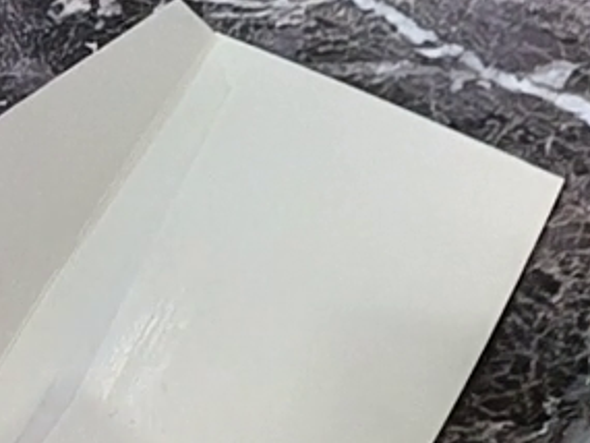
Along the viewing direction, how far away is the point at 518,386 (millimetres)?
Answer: 158 millimetres
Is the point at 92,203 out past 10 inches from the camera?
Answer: No
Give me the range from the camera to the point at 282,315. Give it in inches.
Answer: 6.9 inches
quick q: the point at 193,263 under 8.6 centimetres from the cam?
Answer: No
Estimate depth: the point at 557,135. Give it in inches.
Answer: 6.9 inches
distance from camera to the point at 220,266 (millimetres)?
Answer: 183 millimetres
